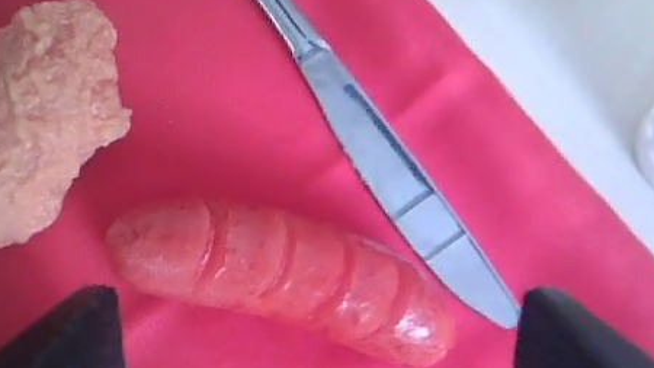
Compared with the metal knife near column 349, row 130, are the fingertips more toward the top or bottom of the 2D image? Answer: Bottom
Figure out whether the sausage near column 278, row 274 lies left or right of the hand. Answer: left
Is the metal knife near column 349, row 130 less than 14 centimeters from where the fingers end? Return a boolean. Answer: True
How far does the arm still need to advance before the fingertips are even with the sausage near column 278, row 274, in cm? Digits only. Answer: 5.5
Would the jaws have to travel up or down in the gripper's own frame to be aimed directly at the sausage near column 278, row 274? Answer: down
